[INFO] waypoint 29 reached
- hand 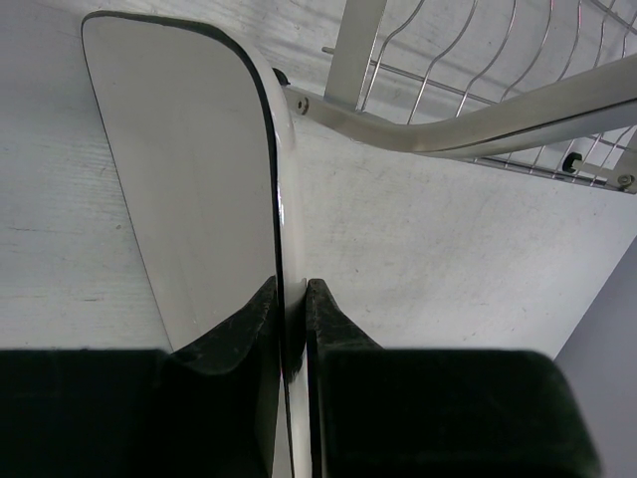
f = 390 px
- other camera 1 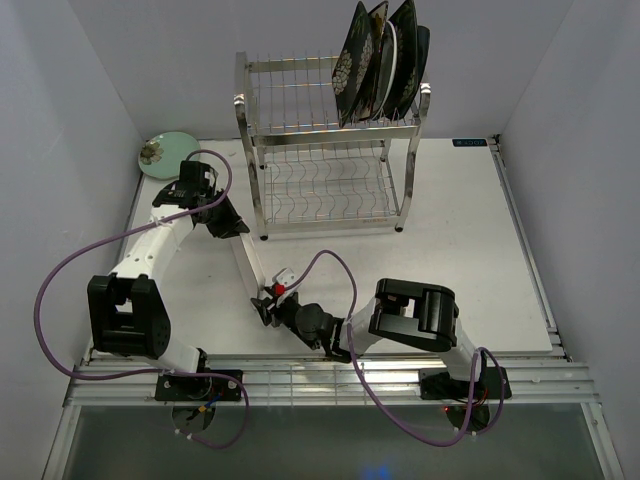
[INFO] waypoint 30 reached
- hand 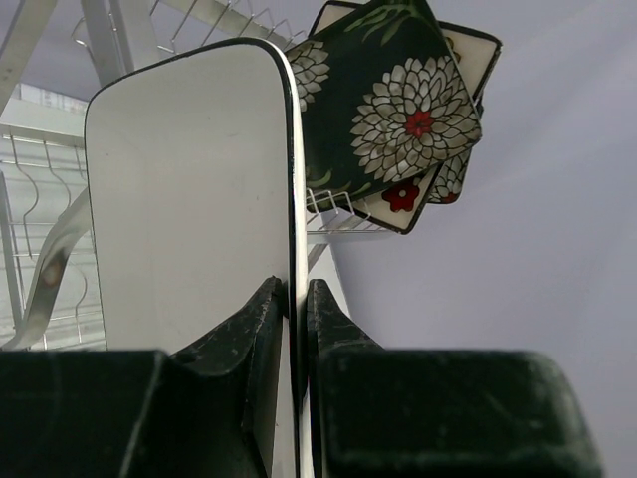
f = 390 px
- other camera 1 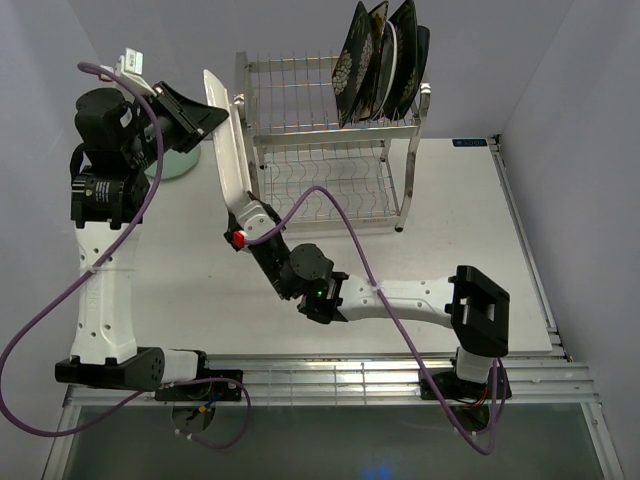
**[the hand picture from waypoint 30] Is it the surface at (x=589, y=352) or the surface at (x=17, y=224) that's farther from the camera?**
Depth comparison of the surface at (x=589, y=352) and the surface at (x=17, y=224): the farther is the surface at (x=589, y=352).

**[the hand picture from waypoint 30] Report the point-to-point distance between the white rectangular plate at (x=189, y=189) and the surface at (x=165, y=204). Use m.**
A straight line from the white rectangular plate at (x=189, y=189) to the surface at (x=165, y=204) would be 0.020 metres long.

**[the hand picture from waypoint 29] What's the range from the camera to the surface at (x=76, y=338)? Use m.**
The surface at (x=76, y=338) has a depth from the camera of 0.252 metres.

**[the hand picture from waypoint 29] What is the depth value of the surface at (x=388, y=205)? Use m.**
The surface at (x=388, y=205) appears at a camera distance of 0.332 metres.

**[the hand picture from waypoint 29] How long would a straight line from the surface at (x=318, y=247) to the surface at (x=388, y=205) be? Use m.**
Taking depth into account, the surface at (x=318, y=247) and the surface at (x=388, y=205) are 0.071 metres apart.

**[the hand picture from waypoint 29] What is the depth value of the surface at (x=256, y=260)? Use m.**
The distance from the camera to the surface at (x=256, y=260) is 0.158 metres.

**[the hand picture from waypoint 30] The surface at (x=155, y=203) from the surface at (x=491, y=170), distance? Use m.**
In the real scene, the surface at (x=155, y=203) and the surface at (x=491, y=170) are separated by 0.792 metres, point to point.

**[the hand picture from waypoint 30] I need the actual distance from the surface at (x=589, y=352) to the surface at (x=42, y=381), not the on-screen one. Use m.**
Going straight from the surface at (x=589, y=352) to the surface at (x=42, y=381) covers 0.885 metres.

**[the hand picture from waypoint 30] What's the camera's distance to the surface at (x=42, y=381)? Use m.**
Relative to the camera, the surface at (x=42, y=381) sits at a depth of 0.033 metres.

